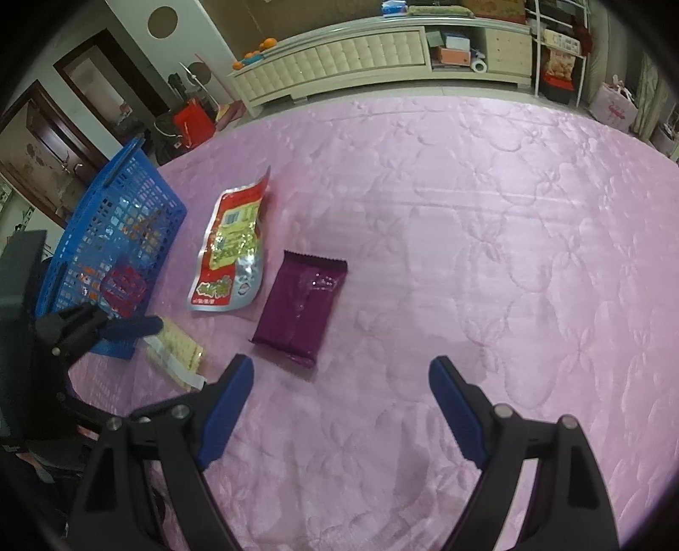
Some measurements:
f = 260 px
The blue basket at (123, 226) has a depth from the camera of 0.195 meters.
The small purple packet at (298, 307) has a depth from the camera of 0.173 meters.
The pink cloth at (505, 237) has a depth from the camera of 0.153 meters.
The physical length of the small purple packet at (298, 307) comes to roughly 0.070 meters.
